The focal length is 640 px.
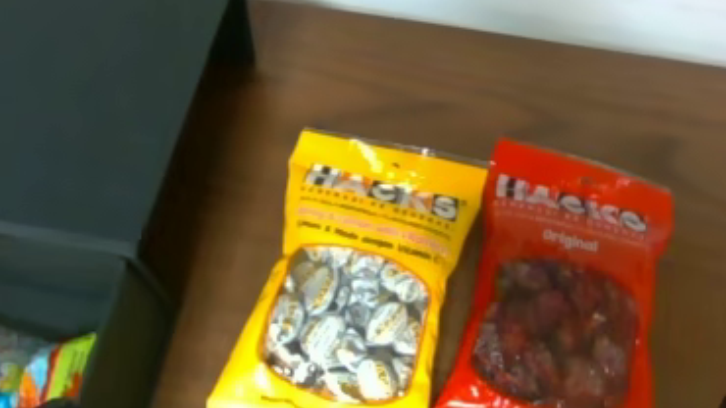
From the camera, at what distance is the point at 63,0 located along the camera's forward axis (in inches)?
13.73

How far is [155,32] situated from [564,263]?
9.82 inches

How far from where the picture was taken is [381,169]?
37.2 cm

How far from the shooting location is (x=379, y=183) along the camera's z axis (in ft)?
1.202

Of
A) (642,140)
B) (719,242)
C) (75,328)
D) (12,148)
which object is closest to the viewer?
(12,148)

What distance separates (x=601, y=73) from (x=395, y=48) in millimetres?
142

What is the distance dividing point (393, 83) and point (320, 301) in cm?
16.5

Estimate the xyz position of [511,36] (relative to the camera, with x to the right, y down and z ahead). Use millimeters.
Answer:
(104, -117, 443)

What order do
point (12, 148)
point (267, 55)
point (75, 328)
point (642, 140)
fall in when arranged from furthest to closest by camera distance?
point (267, 55) → point (642, 140) → point (75, 328) → point (12, 148)

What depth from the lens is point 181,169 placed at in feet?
1.302

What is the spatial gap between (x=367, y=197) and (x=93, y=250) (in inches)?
5.68

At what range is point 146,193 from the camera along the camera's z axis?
0.299 metres

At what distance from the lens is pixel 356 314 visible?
33.0 cm

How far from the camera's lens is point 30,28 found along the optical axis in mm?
341

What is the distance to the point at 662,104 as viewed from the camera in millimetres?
417

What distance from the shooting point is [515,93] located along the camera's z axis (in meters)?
0.422

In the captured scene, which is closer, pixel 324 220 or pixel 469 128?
pixel 324 220

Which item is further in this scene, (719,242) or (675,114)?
(675,114)

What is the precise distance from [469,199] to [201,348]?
172 mm

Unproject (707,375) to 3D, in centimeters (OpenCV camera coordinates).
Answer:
(19.1, 9.5, 34.2)

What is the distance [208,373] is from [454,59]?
25.4cm

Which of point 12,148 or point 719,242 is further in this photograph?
point 719,242

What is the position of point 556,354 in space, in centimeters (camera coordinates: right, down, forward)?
(9.9, 7.7, 32.0)
